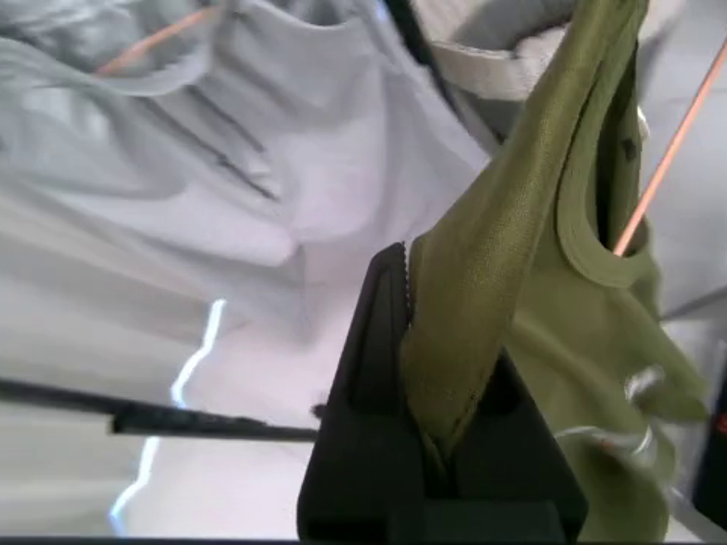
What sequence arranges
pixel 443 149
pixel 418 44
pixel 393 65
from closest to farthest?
pixel 393 65, pixel 443 149, pixel 418 44

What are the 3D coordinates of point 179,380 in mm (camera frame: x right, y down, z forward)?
(-565, 334, 1511)

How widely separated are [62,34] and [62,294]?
0.867 metres

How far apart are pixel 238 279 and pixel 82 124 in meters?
0.359

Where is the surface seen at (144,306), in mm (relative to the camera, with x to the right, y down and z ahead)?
(-596, 94, 1339)

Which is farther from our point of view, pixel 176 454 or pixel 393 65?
pixel 176 454

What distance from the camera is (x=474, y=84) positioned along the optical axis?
0.968 m

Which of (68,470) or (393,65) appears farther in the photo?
(68,470)

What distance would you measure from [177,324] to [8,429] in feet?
1.548

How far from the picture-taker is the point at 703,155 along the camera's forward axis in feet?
3.572

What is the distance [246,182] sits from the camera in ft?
2.042

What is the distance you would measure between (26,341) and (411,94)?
102.9 cm

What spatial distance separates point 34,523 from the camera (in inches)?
48.20

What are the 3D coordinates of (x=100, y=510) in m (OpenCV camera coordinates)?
(-0.747, 0.681, 1.388)

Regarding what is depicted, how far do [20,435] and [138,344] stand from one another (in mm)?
334

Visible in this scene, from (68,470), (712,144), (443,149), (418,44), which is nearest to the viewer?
(443,149)

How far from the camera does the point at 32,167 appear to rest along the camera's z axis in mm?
517

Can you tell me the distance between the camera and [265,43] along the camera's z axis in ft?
1.563

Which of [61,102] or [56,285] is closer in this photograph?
[61,102]

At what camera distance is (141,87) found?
471 millimetres

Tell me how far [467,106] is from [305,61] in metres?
0.706

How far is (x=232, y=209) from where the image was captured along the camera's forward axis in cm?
66.7

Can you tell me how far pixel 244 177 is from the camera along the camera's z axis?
61.5 cm
